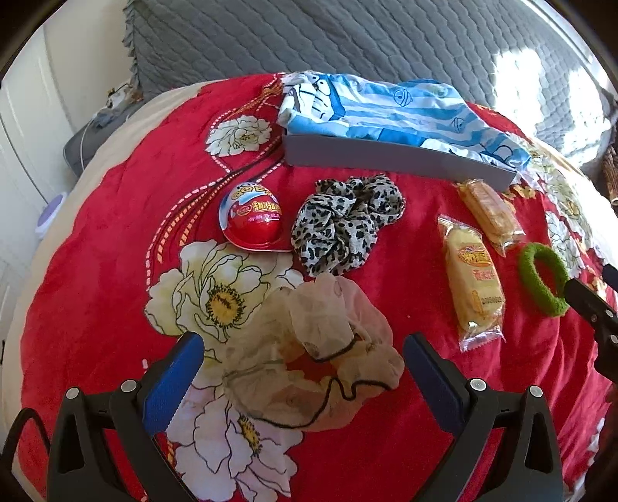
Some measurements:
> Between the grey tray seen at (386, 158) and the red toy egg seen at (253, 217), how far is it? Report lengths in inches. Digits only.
5.9
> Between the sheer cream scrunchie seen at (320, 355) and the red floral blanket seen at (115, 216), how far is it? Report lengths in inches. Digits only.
11.0
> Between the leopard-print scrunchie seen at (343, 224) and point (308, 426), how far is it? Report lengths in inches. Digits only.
5.3
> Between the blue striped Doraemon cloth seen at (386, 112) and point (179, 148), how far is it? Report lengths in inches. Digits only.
12.7
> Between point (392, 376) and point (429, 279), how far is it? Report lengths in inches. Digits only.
3.5
